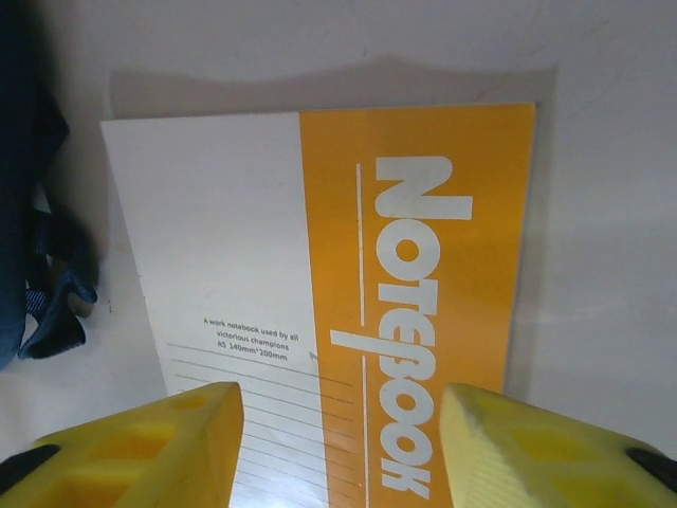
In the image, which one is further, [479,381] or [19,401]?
[19,401]

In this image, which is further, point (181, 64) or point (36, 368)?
point (36, 368)

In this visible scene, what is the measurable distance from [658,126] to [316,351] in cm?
11.5

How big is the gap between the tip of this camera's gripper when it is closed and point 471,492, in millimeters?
31

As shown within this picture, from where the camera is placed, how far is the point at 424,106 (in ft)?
0.35

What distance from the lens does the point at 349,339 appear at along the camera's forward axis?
0.14 metres

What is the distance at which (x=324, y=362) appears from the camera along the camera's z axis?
0.15 meters

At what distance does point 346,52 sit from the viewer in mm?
108

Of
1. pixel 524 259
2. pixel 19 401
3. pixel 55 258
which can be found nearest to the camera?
pixel 524 259

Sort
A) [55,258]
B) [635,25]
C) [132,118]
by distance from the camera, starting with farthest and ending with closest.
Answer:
1. [55,258]
2. [132,118]
3. [635,25]

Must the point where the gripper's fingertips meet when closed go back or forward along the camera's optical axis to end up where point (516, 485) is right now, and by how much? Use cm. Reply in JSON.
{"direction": "back", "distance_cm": 3.7}

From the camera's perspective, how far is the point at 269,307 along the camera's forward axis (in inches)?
5.83

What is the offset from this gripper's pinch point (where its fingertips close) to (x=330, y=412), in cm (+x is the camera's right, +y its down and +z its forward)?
(-0.4, 2.5, 6.1)

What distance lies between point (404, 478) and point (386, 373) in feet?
0.15

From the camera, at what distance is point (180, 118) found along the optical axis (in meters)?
0.13

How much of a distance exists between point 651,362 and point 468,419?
0.07m

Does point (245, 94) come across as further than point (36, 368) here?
No

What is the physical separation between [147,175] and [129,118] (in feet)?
0.07

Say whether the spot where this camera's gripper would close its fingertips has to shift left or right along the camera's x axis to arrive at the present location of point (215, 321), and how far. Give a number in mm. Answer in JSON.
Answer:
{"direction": "left", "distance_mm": 48}

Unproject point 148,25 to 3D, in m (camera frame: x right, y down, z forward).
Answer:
(-0.058, -0.070, 0.127)

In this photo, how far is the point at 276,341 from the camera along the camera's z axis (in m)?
0.15

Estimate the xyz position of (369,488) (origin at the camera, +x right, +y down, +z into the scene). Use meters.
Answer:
(0.013, 0.092, 0.162)

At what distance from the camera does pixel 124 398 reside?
205 mm

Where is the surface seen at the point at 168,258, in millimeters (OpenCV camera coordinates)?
(-64, 2, 158)

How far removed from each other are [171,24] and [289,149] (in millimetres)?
52

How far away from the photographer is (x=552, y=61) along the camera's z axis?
0.09m

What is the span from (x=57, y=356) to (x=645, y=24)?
0.27 metres
